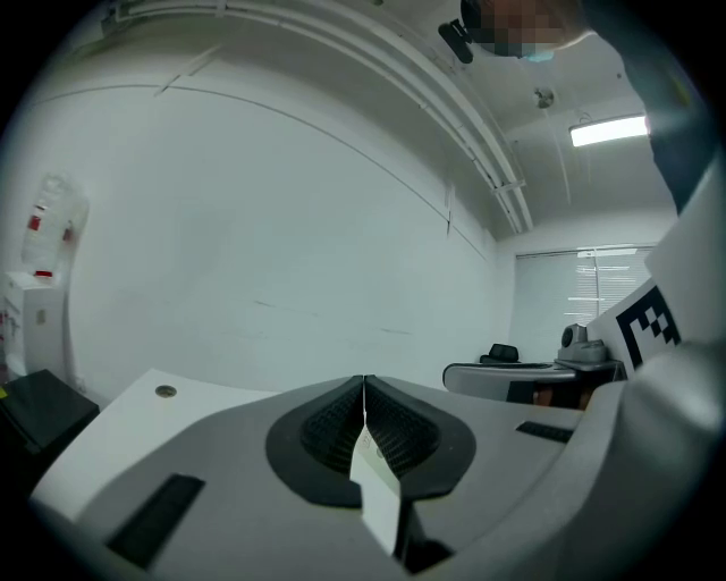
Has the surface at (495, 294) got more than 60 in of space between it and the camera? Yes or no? yes
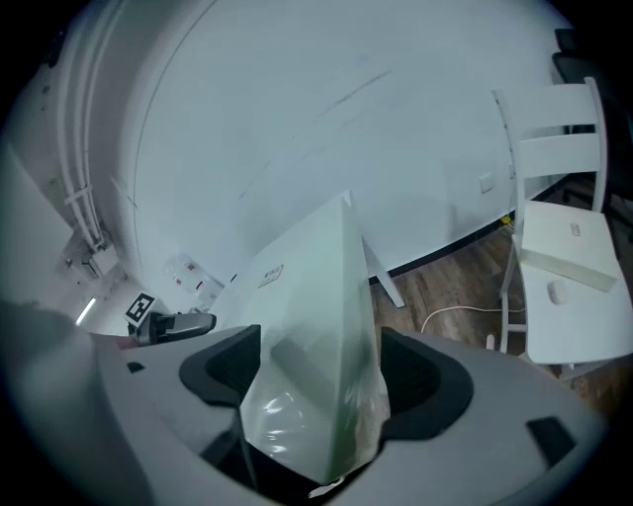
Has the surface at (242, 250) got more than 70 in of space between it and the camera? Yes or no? no
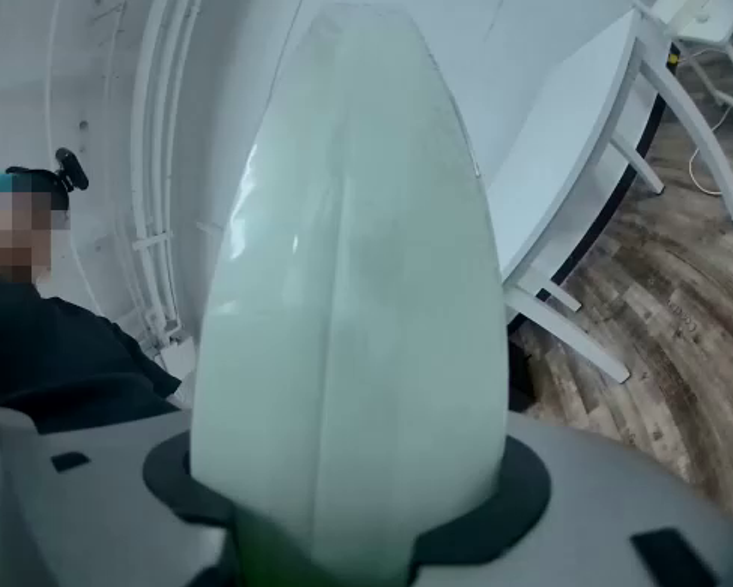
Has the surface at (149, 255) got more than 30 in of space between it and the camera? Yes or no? yes
